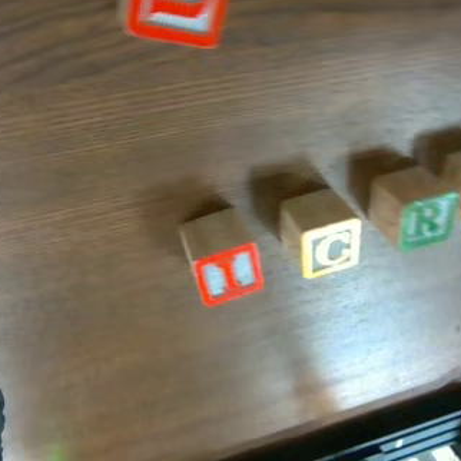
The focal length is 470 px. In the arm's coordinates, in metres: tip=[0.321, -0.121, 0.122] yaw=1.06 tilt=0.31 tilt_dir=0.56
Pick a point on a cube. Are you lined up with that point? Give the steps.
Cube: at (321, 224)
Spot straight below the gripper: (148, 150)
Error right in the picture ≈ 0.073 m
Error up in the picture ≈ -0.035 m
Picture right, in the arm's axes = (cos(yaw), sin(yaw)) = (cos(1.06), sin(1.06)) = (0.489, 0.872)
Picture up, in the arm's axes = (-sin(yaw), cos(yaw)) = (-0.872, 0.489)
Move = error right × picture right + error up × picture up = 0.073 × (0.489, 0.872) + (-0.035) × (-0.872, 0.489) = (0.066, 0.047) m
Target = tip + move = (0.321, -0.121) + (0.066, 0.047) = (0.387, -0.074) m
Length of the move = √(0.066² + 0.047²) = 0.081 m
Lined up (within 0.02 m)? 0.081 ≥ 0.02, so no
